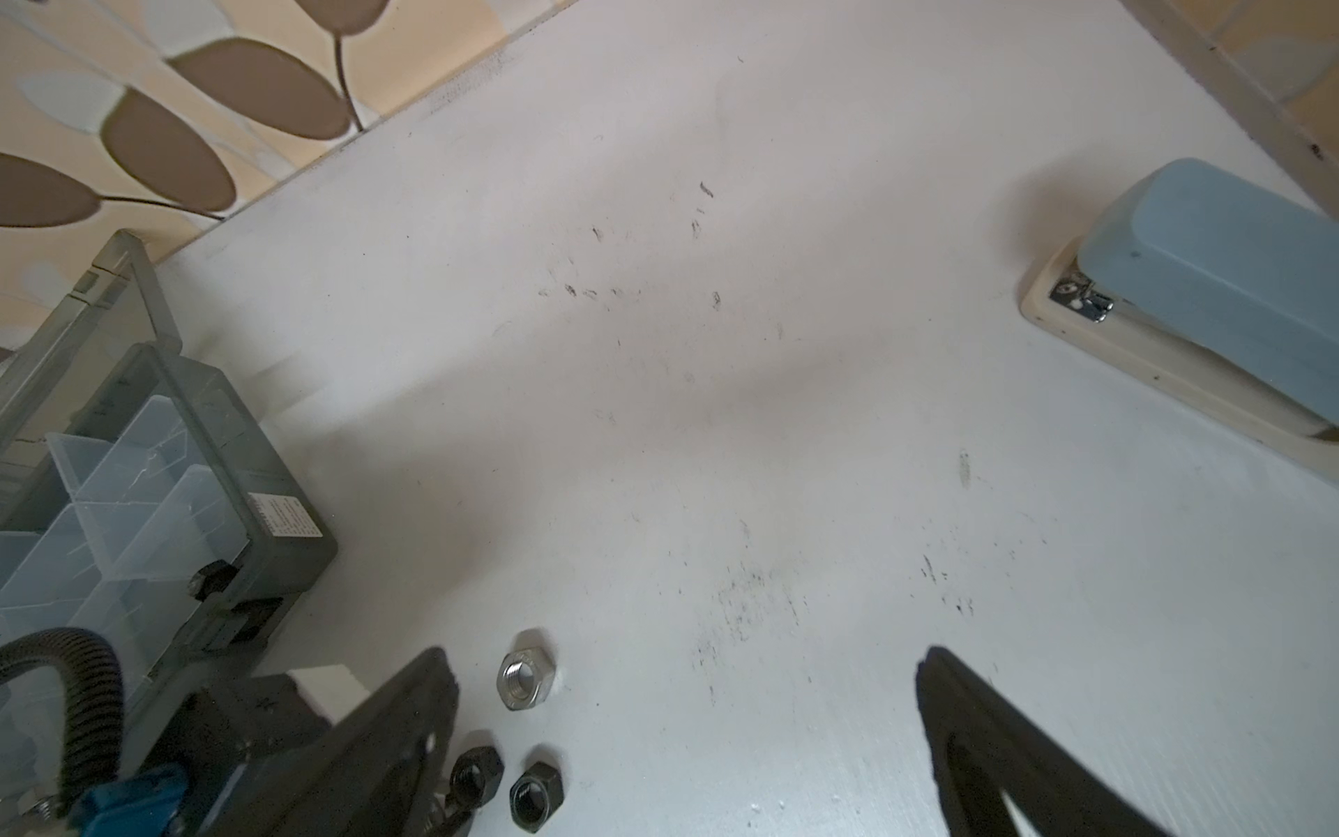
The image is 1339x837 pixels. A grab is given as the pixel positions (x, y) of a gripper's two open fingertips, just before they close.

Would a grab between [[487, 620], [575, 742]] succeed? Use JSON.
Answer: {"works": true}

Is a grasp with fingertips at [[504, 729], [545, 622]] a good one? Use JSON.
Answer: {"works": true}

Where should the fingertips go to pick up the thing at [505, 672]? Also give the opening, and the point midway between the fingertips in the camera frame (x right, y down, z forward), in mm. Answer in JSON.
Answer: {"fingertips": [[517, 625], [541, 732]], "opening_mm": 47, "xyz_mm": [-76, 124, 233]}

